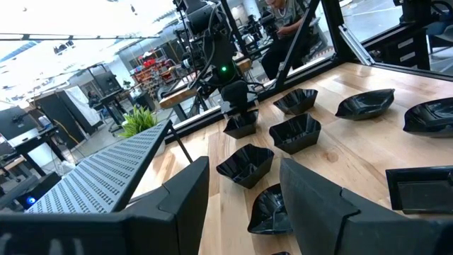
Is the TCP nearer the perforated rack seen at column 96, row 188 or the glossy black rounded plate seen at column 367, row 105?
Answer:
the perforated rack
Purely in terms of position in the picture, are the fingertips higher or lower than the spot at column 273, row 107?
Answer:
lower
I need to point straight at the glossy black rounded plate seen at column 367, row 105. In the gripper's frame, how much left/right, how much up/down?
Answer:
right by 0.243 m, down by 0.045 m
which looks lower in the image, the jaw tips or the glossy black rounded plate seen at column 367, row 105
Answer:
the jaw tips
